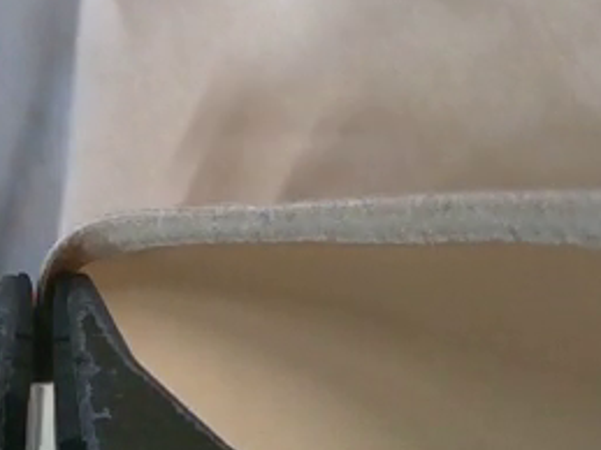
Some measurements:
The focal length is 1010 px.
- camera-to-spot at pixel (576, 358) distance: 0.132 meters
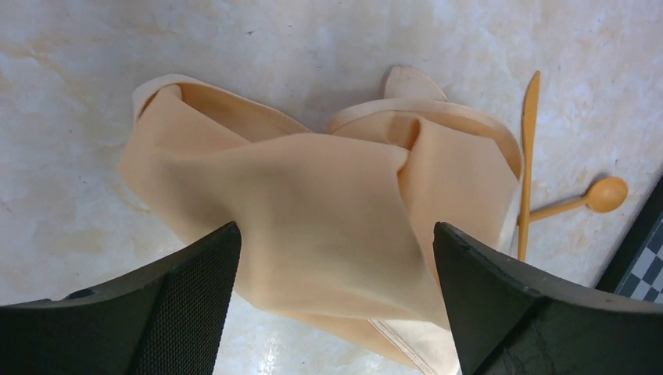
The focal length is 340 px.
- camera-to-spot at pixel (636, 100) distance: 0.351 meters
